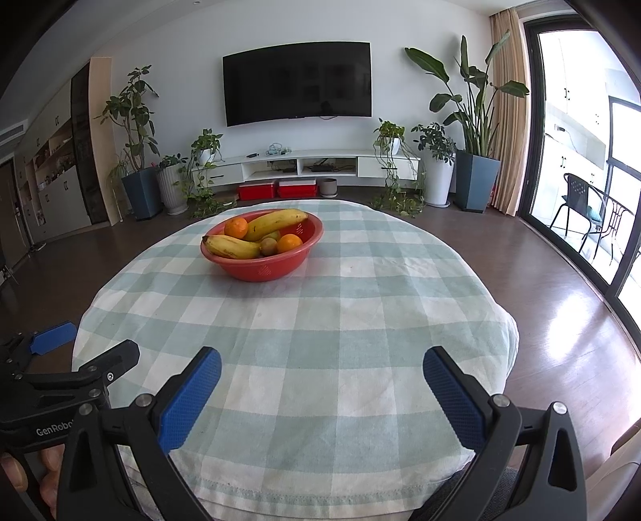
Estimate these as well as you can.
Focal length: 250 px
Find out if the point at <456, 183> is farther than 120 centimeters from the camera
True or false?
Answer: True
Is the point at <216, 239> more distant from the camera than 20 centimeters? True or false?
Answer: True
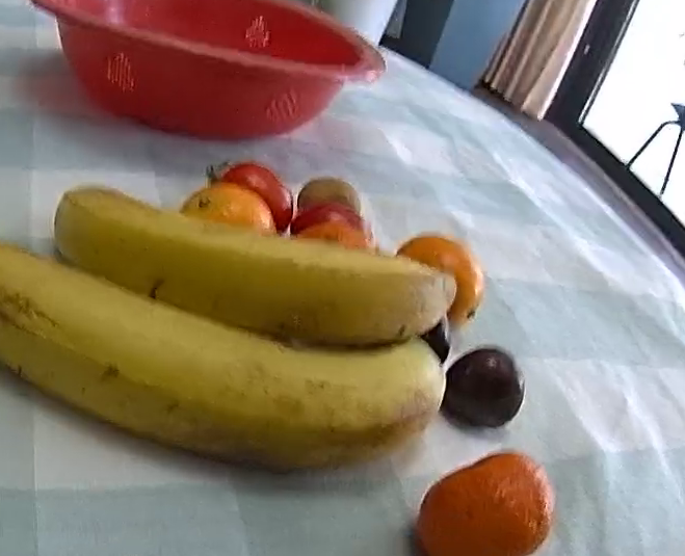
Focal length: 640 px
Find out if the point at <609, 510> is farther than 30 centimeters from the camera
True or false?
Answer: False
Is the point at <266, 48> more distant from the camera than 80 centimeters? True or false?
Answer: False
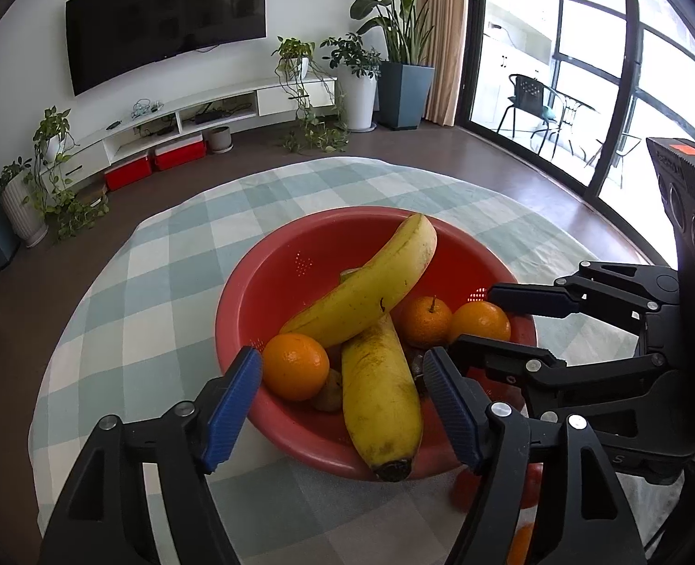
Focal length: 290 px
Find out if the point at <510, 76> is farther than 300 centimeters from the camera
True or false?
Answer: False
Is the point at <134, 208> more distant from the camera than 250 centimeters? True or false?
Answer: False
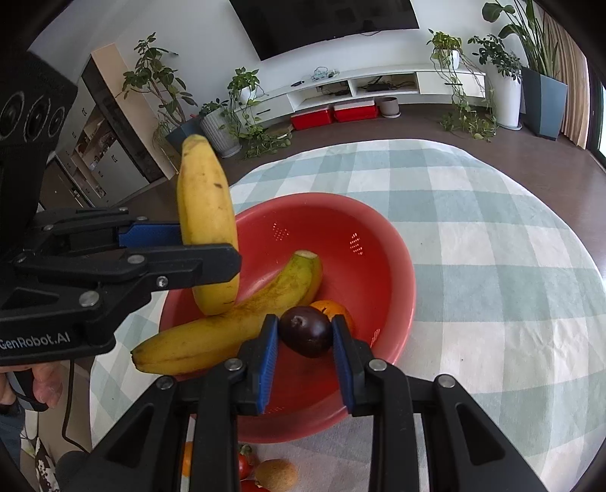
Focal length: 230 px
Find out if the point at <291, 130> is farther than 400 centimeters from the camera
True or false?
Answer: False
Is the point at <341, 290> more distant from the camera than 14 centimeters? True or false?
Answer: True
